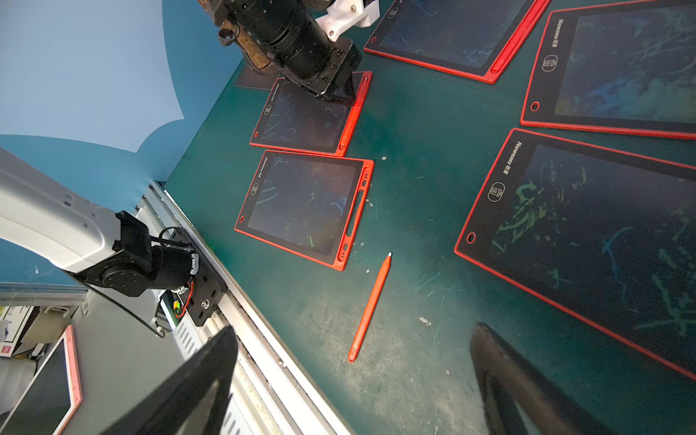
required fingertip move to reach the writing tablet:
Left by 8.9 cm, up by 2.2 cm and forward by 39.8 cm.
